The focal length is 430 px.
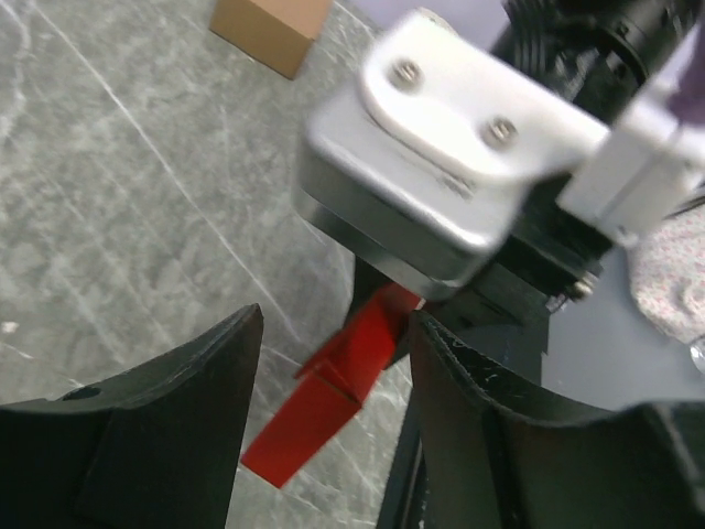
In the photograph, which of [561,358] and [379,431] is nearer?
[379,431]

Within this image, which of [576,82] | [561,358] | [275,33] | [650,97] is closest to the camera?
[650,97]

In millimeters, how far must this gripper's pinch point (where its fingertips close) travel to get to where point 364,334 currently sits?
40

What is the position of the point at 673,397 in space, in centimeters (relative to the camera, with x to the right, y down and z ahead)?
(44.2, 17.8, 58.4)

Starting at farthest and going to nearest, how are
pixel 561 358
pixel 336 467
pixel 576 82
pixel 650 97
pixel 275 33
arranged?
pixel 561 358 > pixel 275 33 > pixel 336 467 > pixel 576 82 > pixel 650 97

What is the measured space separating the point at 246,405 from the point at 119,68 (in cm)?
33.2

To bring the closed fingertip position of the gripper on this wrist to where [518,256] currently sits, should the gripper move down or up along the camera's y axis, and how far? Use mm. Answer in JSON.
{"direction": "up", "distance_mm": 20}

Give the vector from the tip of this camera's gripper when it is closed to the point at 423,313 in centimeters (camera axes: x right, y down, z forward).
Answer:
(2.9, -0.3, -1.2)

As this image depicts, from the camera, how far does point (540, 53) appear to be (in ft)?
0.45

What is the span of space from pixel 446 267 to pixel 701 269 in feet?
2.34

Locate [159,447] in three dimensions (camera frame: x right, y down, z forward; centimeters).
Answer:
(-3.4, 3.2, 7.5)

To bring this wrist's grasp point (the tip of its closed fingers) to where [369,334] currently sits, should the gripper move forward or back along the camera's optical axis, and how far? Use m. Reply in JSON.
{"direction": "forward", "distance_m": 0.039}

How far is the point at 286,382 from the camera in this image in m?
0.30

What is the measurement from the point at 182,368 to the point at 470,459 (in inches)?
2.36

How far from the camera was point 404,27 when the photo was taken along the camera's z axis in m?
0.08

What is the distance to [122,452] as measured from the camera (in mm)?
63

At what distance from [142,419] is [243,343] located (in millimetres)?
62

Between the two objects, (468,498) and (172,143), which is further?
(172,143)

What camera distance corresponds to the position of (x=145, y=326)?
26.9cm

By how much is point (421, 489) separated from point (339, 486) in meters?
0.07

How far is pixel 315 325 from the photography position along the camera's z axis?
1.103ft

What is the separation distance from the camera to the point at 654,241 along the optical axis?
64.7cm

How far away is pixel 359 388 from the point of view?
17.2 cm

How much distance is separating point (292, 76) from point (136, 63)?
155 millimetres

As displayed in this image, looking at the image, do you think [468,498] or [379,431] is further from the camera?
[379,431]

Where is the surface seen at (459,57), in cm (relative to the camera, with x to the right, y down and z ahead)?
(2.1, -4.0, 8.2)

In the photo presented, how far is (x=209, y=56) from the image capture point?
1.332 feet
